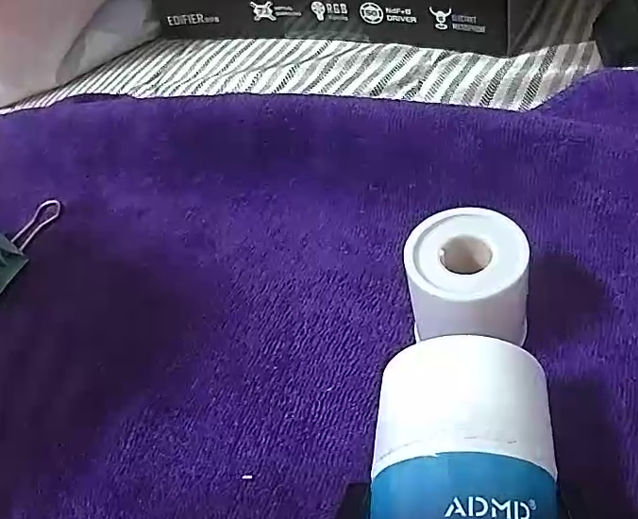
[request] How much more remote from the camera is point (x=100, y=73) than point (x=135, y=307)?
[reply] 155 mm
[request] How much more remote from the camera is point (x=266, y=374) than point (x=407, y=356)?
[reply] 43 mm
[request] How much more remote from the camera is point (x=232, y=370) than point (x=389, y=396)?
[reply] 47 mm
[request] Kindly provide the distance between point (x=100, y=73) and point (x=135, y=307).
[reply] 220 mm
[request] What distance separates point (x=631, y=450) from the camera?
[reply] 114 mm
